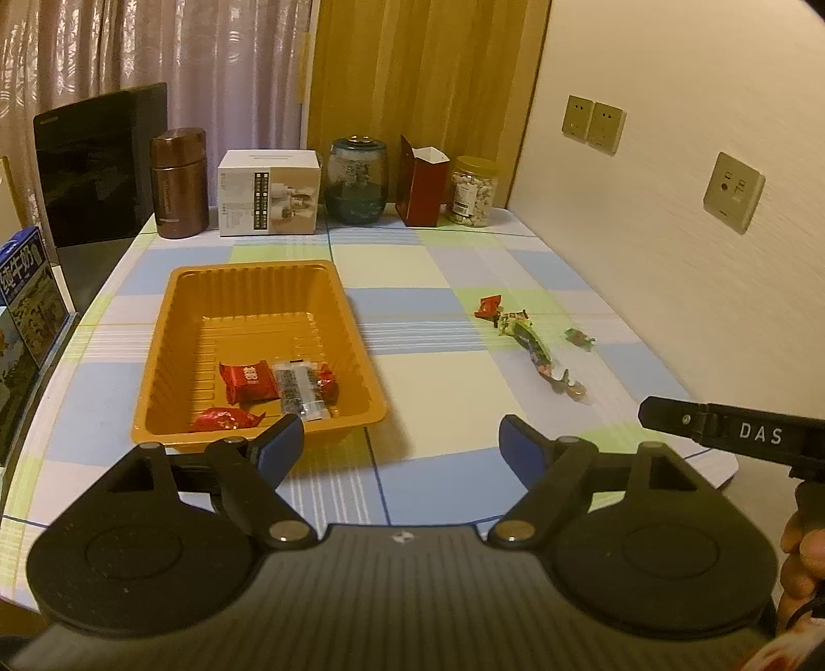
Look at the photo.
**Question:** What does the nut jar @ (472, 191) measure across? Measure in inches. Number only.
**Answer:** 3.5

